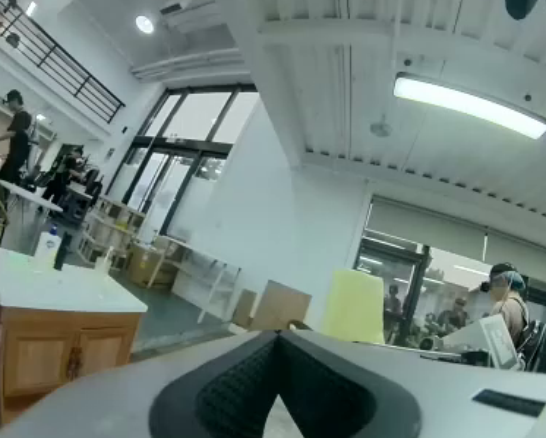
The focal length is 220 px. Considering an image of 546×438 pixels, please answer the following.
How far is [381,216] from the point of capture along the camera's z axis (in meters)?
2.97

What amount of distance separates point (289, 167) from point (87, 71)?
574.3 cm

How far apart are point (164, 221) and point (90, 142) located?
3.45 meters

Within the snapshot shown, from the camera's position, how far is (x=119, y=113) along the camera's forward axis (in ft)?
16.77

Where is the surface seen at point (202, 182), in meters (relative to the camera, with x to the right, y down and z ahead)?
(-1.336, -0.701, 4.081)

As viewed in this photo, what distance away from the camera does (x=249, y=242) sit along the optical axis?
10.064 feet

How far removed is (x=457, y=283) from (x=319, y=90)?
121.90 inches

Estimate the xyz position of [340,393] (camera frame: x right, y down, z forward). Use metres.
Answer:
(0.023, 0.060, 0.063)

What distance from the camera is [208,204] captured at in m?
3.48

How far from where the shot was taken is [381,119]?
2092mm

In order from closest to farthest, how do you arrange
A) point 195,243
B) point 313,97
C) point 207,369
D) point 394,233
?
point 207,369 < point 313,97 < point 394,233 < point 195,243

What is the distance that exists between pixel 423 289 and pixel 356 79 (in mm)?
2723

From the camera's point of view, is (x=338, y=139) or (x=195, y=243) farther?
(x=195, y=243)

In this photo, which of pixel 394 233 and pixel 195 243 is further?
pixel 195 243

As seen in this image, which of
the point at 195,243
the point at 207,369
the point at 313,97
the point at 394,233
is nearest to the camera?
the point at 207,369

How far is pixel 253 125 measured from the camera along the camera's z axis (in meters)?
3.78

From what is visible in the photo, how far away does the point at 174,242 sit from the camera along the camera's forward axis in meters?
2.98

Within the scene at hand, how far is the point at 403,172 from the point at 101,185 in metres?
6.06

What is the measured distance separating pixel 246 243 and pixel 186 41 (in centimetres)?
499.5

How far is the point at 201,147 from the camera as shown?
4341 mm

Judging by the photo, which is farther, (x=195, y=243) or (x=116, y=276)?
(x=195, y=243)

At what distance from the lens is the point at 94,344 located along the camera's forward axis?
0.67m

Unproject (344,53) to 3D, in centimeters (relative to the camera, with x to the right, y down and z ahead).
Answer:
(59.9, -138.4, 155.8)
